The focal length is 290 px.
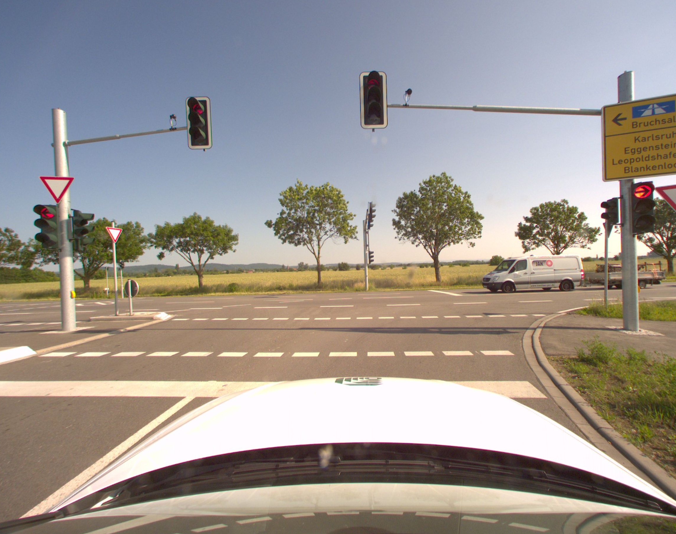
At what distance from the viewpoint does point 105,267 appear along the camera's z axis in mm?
27879

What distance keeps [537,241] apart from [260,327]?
118 feet

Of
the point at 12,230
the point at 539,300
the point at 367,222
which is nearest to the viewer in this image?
the point at 539,300

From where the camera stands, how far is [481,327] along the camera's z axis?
707cm

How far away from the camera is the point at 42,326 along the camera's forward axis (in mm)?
9789

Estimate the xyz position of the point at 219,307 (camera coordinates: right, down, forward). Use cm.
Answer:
(-564, 190, 1399)

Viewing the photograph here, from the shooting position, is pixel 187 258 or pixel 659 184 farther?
pixel 187 258

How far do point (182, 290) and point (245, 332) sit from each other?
1233 inches

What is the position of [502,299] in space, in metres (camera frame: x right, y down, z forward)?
(8.00, 1.56, 13.35)

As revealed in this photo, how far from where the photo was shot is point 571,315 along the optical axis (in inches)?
327

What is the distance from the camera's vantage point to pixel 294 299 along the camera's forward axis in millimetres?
17568

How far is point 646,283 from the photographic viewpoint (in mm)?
16858

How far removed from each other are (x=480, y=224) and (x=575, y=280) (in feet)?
52.5

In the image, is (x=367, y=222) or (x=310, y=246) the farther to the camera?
(x=310, y=246)

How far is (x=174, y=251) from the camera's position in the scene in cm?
3409

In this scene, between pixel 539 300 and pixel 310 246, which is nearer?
pixel 539 300

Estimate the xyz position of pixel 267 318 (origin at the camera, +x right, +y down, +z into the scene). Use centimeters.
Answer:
(-232, 169, 965)

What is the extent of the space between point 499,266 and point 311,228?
23.8 metres

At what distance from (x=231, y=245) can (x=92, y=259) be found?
16.3m

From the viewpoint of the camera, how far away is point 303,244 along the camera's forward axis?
3515 cm

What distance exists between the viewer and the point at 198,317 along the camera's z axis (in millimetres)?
10571

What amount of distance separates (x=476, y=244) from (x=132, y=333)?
1313 inches

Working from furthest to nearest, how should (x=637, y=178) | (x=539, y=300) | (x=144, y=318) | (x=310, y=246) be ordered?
1. (x=310, y=246)
2. (x=539, y=300)
3. (x=144, y=318)
4. (x=637, y=178)
